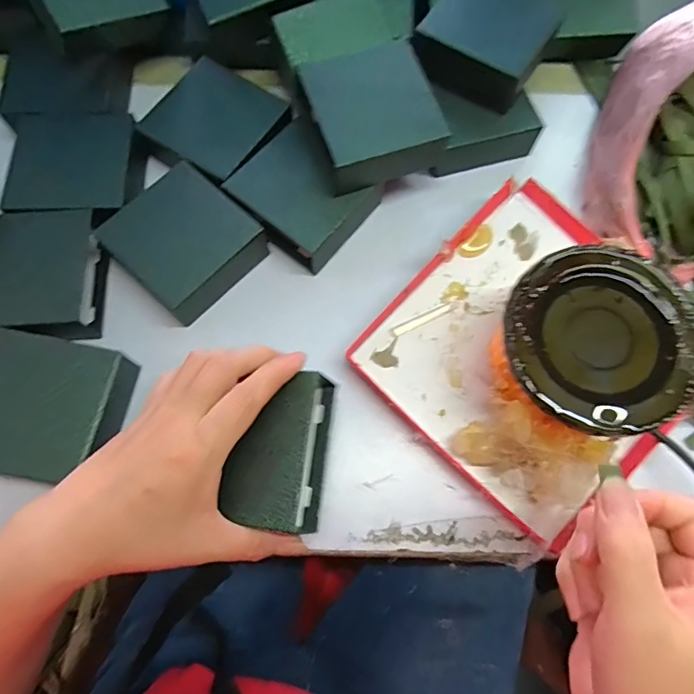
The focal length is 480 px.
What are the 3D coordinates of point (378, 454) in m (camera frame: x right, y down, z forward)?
(0.023, 0.077, 0.342)

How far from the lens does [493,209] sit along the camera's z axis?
37.3 cm

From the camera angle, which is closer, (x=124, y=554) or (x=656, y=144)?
(x=124, y=554)

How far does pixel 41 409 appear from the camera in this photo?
1.040 ft

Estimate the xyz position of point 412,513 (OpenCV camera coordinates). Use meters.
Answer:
(0.045, 0.115, 0.329)

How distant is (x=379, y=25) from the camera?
399 mm

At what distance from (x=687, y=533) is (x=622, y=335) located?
4.63 inches

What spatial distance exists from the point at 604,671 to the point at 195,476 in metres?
0.212

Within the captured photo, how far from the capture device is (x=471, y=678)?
1.330 feet

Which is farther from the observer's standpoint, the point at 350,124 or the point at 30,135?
the point at 30,135

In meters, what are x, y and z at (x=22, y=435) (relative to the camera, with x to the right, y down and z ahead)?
(-0.213, 0.058, 0.313)

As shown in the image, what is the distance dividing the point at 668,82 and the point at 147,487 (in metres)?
0.448

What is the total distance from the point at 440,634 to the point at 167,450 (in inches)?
12.37

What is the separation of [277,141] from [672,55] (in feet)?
1.021

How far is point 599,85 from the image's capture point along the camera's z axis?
1.440ft

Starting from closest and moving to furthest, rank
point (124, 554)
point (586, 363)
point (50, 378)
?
point (124, 554), point (586, 363), point (50, 378)

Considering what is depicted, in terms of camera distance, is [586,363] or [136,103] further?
[136,103]

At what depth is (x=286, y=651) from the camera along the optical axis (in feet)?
1.363

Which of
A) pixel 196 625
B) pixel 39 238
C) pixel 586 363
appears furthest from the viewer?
pixel 196 625

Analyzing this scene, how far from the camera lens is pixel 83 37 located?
0.380 metres

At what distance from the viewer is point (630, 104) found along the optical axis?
1.229ft

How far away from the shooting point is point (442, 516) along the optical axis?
32.9 centimetres

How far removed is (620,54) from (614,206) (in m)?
0.185
